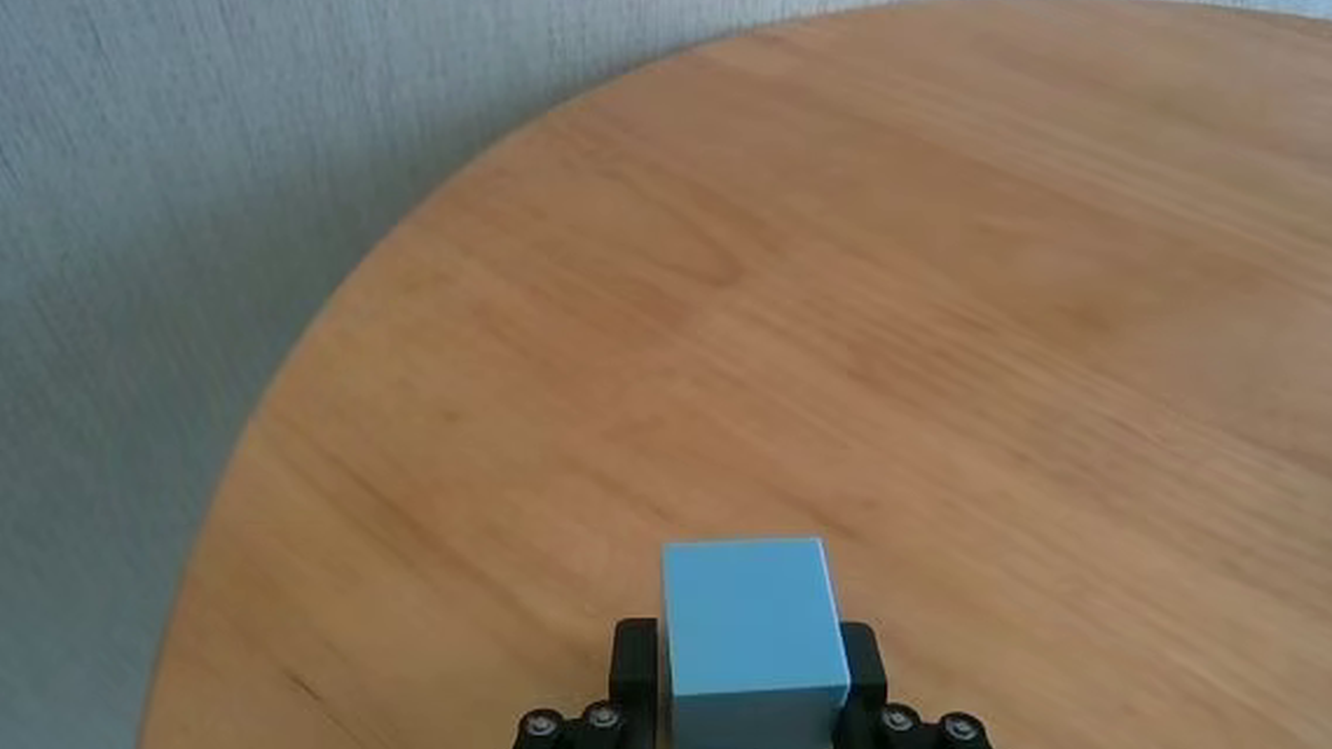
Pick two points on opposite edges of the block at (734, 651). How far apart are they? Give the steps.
Physical span: about 2.8 cm
Opposite edges: (668, 655), (841, 646)
Apparent span = sqrt((841 - 668)^2 + (655 - 646)^2) = 173 px
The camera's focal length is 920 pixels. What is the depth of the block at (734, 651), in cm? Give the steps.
Depth = focal length * physical span / apparent span = 920 * 2.8 / 173 = 14.9 cm
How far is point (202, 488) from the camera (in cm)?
44.4
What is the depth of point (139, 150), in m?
0.329
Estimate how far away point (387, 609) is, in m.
0.193
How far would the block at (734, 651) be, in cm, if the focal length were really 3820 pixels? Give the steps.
Depth = focal length * physical span / apparent span = 3820 * 2.8 / 173 = 61.8 cm
